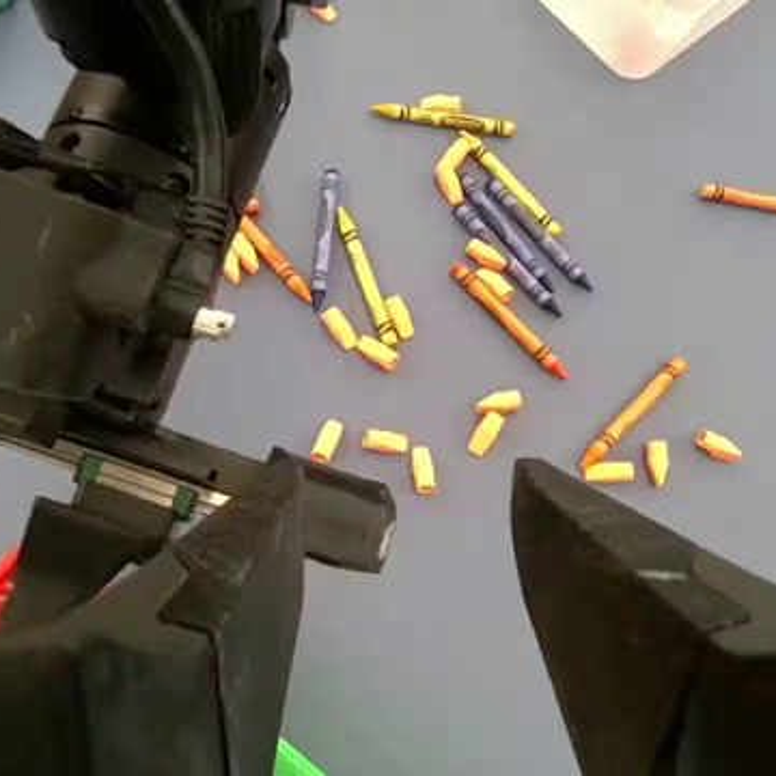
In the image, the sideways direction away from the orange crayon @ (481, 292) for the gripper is left.
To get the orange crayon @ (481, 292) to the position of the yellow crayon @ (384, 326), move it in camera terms 6 cm to the left, 2 cm down and 1 cm back.
